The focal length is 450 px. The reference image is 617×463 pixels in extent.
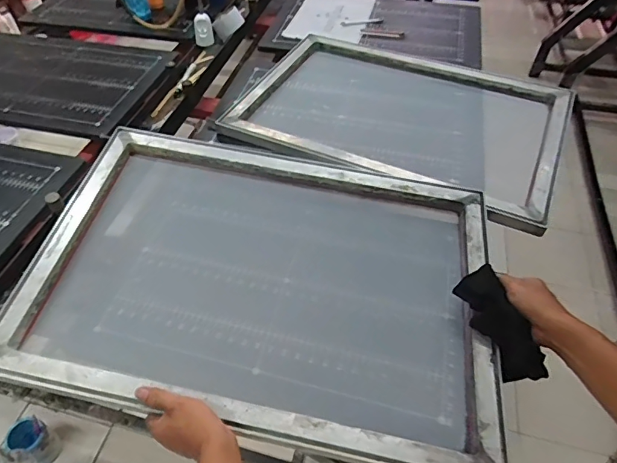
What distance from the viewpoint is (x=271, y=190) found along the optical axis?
0.794 m

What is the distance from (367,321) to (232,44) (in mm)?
870

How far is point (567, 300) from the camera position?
1.575m

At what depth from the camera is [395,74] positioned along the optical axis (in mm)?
1097

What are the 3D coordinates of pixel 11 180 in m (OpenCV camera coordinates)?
(-0.589, -0.101, 0.848)

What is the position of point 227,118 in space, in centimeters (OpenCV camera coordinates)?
(-17.6, -24.2, 96.0)

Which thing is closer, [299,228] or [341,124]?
[299,228]

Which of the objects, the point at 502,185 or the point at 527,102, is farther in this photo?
the point at 502,185

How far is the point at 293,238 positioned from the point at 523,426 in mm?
997

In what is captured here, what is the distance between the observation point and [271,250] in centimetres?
74.7

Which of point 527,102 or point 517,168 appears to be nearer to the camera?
point 527,102

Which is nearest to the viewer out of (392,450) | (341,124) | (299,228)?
(392,450)

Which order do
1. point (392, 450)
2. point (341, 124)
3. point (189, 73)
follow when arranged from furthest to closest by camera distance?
point (189, 73) > point (341, 124) > point (392, 450)

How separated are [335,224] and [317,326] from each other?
0.190 m

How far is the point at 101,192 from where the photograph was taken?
732 mm

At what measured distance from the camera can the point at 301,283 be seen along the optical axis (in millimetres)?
710

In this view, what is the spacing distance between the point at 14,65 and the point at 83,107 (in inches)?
13.54

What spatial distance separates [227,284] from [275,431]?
0.819 feet

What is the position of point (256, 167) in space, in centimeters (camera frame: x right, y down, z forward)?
(-9.4, -11.3, 79.5)

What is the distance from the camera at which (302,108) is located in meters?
1.050

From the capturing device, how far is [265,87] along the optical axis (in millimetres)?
1055

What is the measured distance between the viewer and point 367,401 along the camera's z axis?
59.2cm

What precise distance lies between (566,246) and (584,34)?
1231 millimetres
